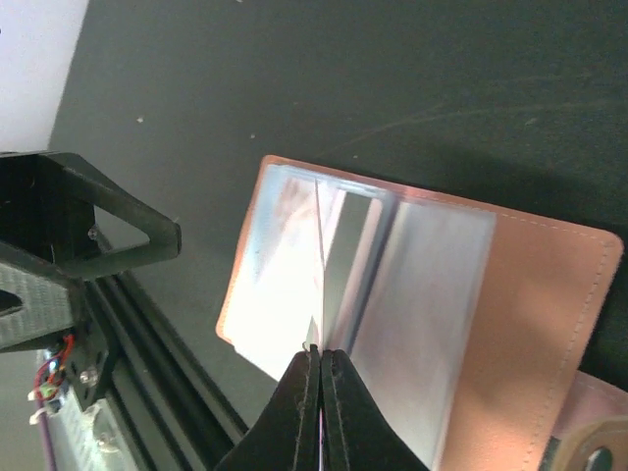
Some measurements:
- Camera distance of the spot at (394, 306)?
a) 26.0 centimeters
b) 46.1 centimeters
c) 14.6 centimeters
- c) 14.6 centimeters
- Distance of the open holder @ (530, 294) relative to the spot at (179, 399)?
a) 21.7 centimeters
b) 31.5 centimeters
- a) 21.7 centimeters
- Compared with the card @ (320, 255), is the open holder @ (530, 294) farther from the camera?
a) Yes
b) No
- b) No
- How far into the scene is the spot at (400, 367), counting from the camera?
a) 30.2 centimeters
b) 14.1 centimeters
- b) 14.1 centimeters
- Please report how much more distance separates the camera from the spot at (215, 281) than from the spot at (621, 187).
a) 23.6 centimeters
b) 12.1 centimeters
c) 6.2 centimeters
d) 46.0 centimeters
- b) 12.1 centimeters
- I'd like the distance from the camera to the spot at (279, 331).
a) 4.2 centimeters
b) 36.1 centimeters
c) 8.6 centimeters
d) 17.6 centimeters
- d) 17.6 centimeters
